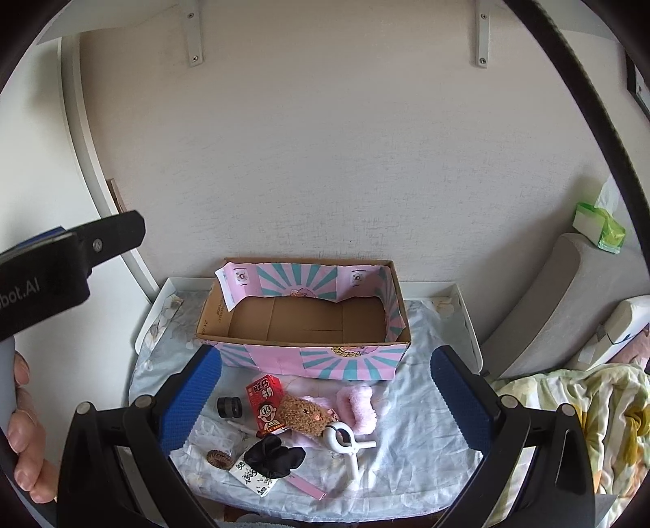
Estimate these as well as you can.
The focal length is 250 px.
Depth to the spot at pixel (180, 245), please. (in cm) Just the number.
41.8

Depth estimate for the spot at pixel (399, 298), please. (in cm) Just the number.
35.7

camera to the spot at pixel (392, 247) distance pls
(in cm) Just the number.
40.4

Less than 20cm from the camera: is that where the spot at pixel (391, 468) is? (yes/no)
No

